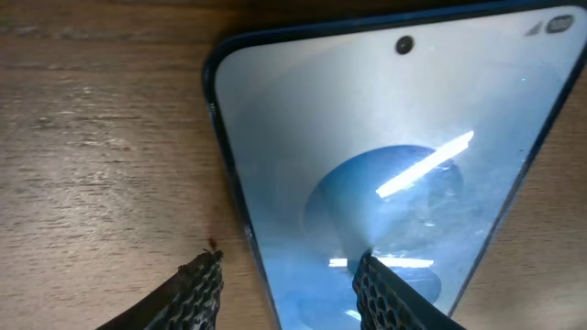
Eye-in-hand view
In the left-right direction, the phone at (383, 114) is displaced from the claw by 0.020 m to the right.
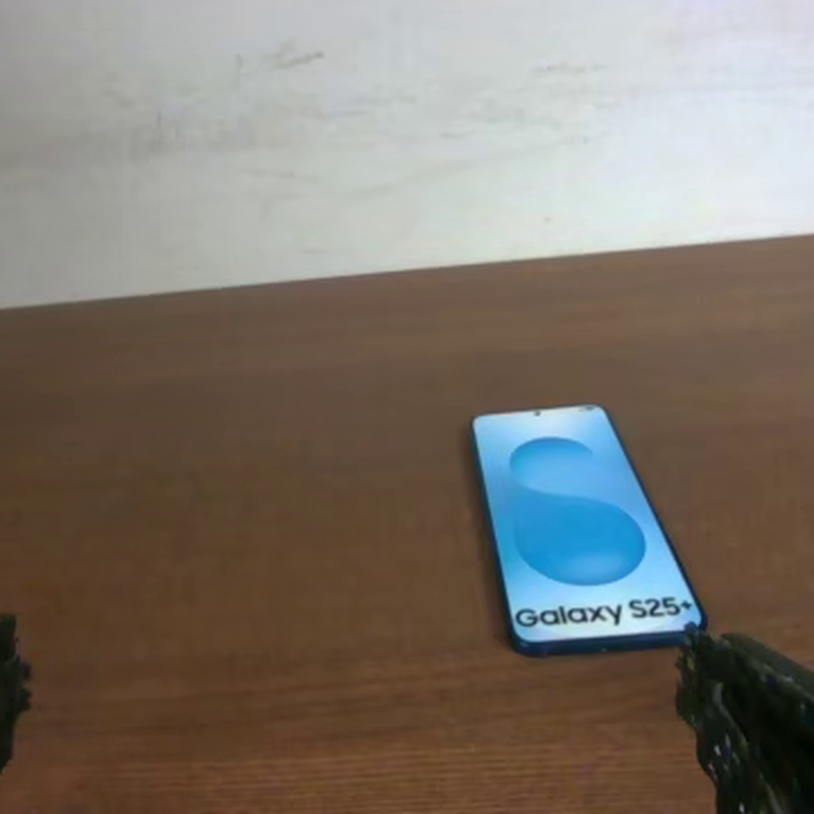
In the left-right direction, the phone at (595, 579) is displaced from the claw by 0.094 m to the right.
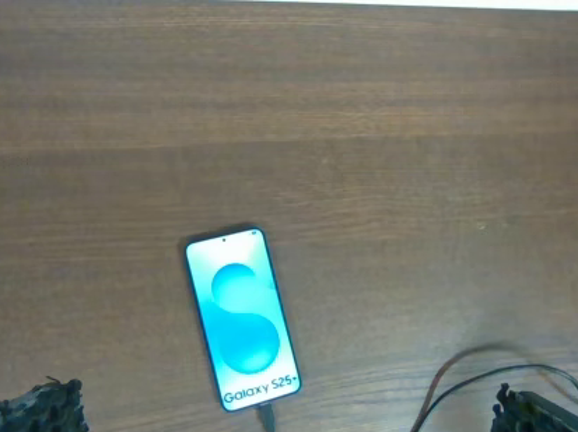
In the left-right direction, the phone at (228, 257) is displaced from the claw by 0.065 m to the left.
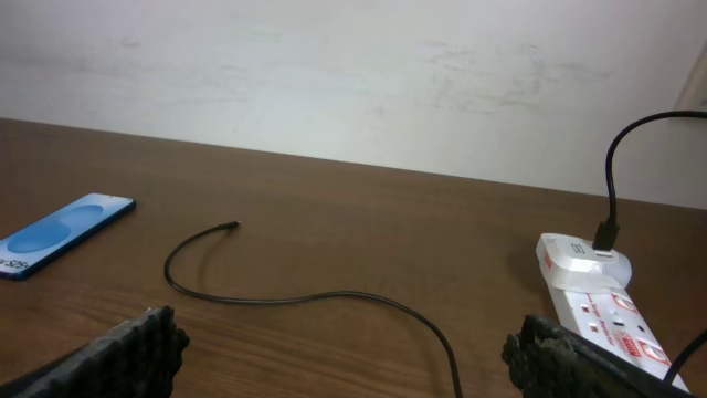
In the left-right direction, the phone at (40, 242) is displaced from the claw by 0.339 m to the left.
